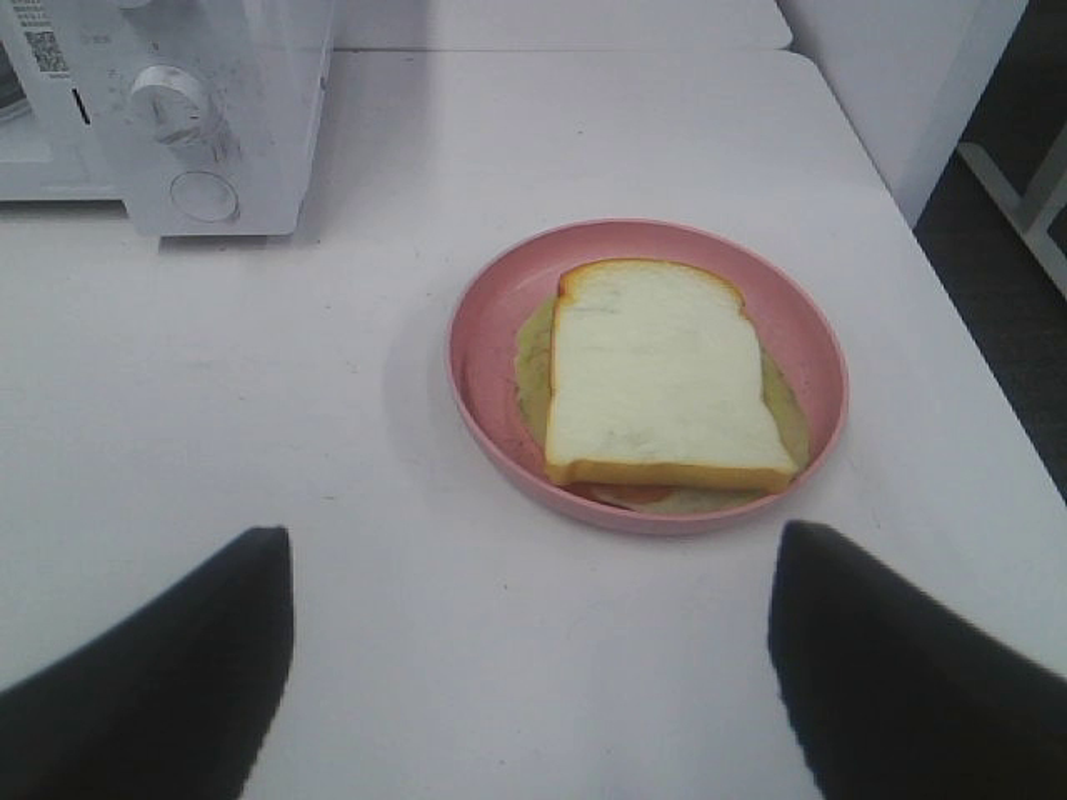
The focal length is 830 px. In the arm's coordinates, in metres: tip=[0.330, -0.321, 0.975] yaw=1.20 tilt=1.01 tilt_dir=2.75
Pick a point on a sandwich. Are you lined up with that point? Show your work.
Sandwich: at (667, 375)
Where the gripper would land if it went straight down: below the picture
Offset right in the picture ~ 0.077 m
Offset up in the picture ~ 0.189 m
Picture right, in the arm's axes = (cos(yaw), sin(yaw)) = (cos(1.20), sin(1.20)) = (0.362, 0.932)
Picture up, in the arm's axes = (-sin(yaw), cos(yaw)) = (-0.932, 0.362)
Move = offset right * picture right + offset up * picture up = 0.077 * (0.362, 0.932) + 0.189 * (-0.932, 0.362) = (-0.148, 0.140) m
Goal = tip + move = (0.330, -0.321) + (-0.148, 0.140) = (0.182, -0.181) m
Distance to move = sqrt((-0.148)**2 + 0.140**2) = 0.204 m
Lined up (within 0.02 m)? 0.204 >= 0.02, so no
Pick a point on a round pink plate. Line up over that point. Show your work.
Round pink plate: at (485, 402)
Where the gripper would land if it went straight down: below the picture
Offset right in the picture ~ -0.009 m
Offset up in the picture ~ 0.203 m
Picture right, in the arm's axes = (cos(yaw), sin(yaw)) = (cos(1.20), sin(1.20)) = (0.362, 0.932)
Picture up, in the arm's axes = (-sin(yaw), cos(yaw)) = (-0.932, 0.362)
Move = offset right * picture right + offset up * picture up = -0.009 * (0.362, 0.932) + 0.203 * (-0.932, 0.362) = (-0.192, 0.065) m
Goal = tip + move = (0.330, -0.321) + (-0.192, 0.065) = (0.138, -0.256) m
Distance to move = sqrt((-0.192)**2 + 0.065**2) = 0.203 m
Lined up to begin with (within 0.02 m)? 0.203 >= 0.02, so no
